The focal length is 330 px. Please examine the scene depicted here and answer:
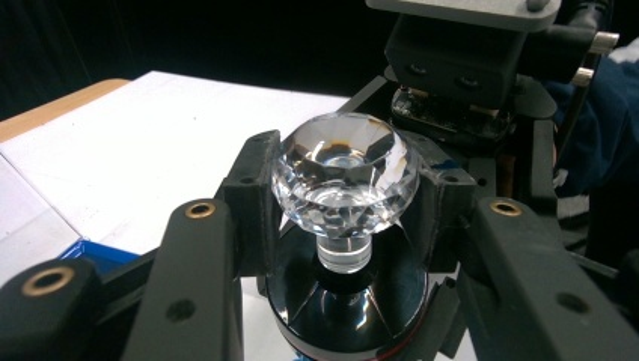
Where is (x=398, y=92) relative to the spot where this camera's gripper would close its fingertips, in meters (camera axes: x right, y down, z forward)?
(0.032, -0.036, 0.043)

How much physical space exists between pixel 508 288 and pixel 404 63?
0.298 ft

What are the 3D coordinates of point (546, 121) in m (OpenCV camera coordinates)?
(0.091, -0.024, 0.130)

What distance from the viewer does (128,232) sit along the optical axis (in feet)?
0.85

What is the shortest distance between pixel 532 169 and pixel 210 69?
42.58 inches

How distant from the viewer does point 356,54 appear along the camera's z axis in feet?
2.47

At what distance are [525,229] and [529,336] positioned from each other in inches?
0.96

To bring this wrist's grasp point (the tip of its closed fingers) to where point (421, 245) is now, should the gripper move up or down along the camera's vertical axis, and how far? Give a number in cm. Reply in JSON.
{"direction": "down", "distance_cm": 2.3}

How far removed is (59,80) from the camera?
6.043ft

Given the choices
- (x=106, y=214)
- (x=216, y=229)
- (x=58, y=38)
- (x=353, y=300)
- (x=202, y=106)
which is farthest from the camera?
(x=58, y=38)

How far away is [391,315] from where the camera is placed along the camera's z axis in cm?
9.1

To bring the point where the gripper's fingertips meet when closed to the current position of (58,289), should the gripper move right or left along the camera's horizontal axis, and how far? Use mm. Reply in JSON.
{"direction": "left", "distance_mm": 48}

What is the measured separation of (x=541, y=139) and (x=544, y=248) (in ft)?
0.27

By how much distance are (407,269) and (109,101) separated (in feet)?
1.65

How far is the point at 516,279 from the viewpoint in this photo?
2.22 inches

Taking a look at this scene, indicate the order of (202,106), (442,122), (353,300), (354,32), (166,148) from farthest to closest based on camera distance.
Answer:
(354,32) > (202,106) > (166,148) > (442,122) > (353,300)

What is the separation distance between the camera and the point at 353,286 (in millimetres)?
93

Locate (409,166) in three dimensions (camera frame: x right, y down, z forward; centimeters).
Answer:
(2.2, -0.4, 8.1)

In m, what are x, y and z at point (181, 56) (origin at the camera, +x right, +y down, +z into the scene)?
(-0.464, -0.419, 1.091)

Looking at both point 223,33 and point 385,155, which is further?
point 223,33

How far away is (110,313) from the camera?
6.2 centimetres

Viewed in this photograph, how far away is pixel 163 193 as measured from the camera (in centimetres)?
29.9

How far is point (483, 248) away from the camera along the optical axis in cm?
7.1

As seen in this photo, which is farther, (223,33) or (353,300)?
(223,33)

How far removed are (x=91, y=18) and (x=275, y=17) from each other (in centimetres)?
76.2

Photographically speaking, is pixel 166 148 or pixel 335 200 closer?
pixel 335 200

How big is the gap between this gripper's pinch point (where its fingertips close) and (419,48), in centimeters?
5.2
